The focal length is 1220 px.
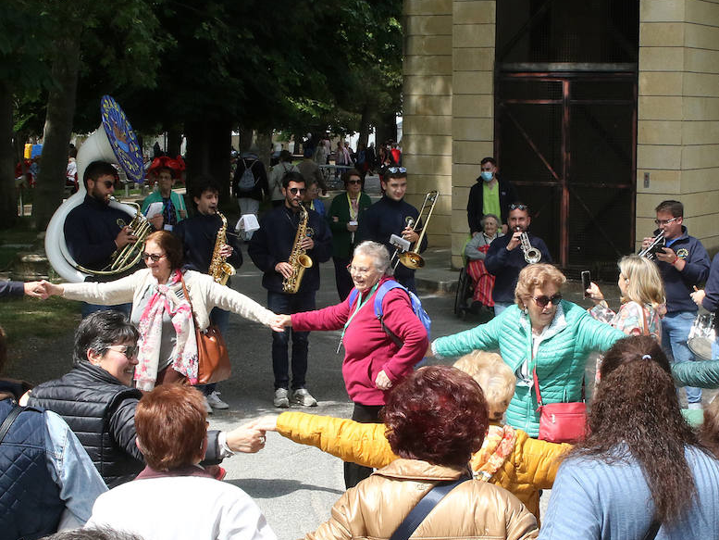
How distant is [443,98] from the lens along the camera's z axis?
19.2 meters

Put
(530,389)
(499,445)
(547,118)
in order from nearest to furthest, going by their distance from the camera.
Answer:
(499,445), (530,389), (547,118)

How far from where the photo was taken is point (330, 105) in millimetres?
34922

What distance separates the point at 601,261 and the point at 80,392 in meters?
12.7

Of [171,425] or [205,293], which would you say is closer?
[171,425]

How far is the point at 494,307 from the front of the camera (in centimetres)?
1213

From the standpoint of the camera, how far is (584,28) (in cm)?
1663

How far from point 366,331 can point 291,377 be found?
4147 mm

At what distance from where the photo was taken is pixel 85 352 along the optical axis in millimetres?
4871

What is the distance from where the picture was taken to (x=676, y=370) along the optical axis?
20.9 ft

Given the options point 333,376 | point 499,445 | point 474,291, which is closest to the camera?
point 499,445

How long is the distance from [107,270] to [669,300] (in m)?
4.44

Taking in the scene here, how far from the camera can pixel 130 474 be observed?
4739 millimetres

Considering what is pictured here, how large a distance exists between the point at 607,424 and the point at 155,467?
1366 mm

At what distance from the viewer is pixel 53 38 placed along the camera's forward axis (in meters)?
14.5

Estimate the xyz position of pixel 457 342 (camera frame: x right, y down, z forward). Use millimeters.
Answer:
(524, 385, 6513)

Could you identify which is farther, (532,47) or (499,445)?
(532,47)

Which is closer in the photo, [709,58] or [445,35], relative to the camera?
[709,58]

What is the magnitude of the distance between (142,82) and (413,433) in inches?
687

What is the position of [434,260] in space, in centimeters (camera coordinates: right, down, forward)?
(116, -14, 1891)

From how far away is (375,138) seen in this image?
62.5 metres

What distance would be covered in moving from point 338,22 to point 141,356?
20607 millimetres

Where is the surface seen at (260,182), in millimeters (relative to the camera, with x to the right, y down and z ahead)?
(-1811, -1610, 22742)
